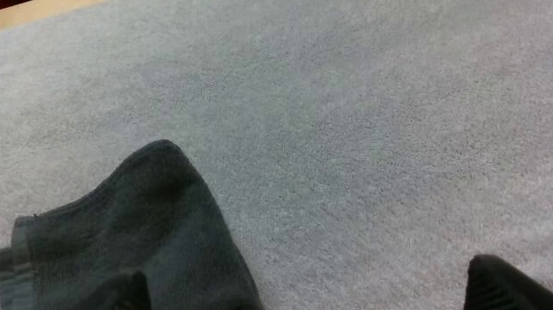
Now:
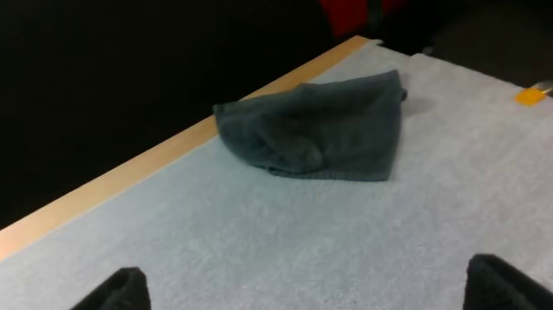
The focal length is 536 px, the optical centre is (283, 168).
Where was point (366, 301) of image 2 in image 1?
[522, 91]
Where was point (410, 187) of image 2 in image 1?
out of view
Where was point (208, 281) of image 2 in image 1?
[352, 40]
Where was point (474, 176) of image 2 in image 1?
out of view
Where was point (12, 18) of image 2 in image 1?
out of view
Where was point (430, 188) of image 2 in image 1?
out of view
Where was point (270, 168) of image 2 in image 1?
out of view
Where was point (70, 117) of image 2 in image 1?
out of view
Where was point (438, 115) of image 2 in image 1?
out of view
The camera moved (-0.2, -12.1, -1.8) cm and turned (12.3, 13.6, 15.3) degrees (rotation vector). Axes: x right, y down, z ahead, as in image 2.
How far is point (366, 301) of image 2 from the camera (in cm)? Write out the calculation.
Same point in image 1: (522, 91)
Lens distortion: small
With the camera's turn undone = (522, 91) rotated by (-12.3, -13.6, -15.3) degrees = (369, 168)
Parallax in y = 168 - 301 = -133 px
Pixels from centre = 168 - 168 = 0 px
Depth = (focal length * move down - pixels from centre * move ahead) / parallax = (536 * (-12.1) - 0 * (-1.8)) / (-133) = (-6485.6 - 0) / (-133) = -6485.6 / (-133) = 48.8 cm
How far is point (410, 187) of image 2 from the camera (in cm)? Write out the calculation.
Same point in image 1: out of view, so can't triangulate
Depth ≈ 60.1 cm
